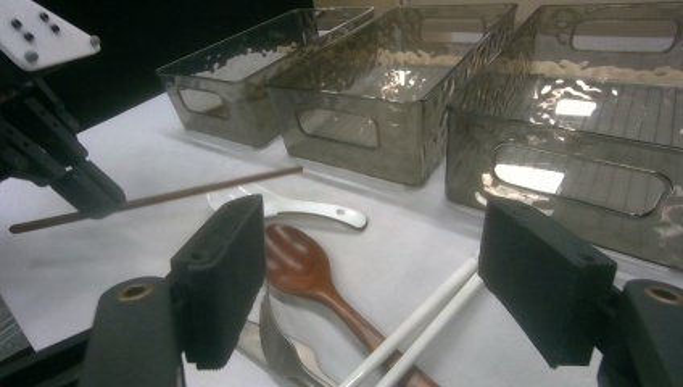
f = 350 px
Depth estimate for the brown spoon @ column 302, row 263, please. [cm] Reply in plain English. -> Maybe 22.3 cm.
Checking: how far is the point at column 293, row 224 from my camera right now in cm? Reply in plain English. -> 27.8 cm.
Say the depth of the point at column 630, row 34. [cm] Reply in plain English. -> It's about 34.6 cm away.
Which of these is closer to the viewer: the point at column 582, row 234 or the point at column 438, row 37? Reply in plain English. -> the point at column 582, row 234
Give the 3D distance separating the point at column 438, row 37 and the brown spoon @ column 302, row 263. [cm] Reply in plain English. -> That's roughly 38.1 cm.
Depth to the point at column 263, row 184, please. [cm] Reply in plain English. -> About 32.9 cm from the camera.
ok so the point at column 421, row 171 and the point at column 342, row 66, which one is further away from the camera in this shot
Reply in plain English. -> That would be the point at column 342, row 66.
